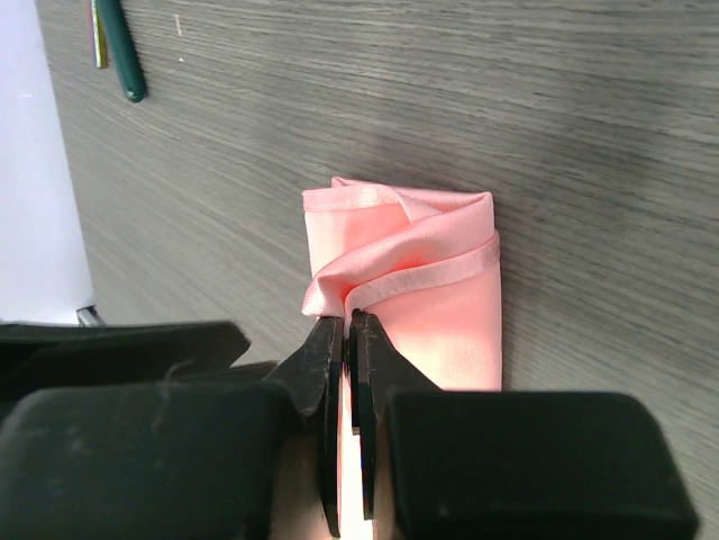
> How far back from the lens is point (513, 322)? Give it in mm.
159 millimetres
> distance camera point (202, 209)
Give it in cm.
28.6 centimetres
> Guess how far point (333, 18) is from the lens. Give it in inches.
6.8 inches
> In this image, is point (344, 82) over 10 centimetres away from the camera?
yes
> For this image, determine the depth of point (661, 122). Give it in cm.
11.3 centimetres
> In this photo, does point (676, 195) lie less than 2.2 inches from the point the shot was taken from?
no
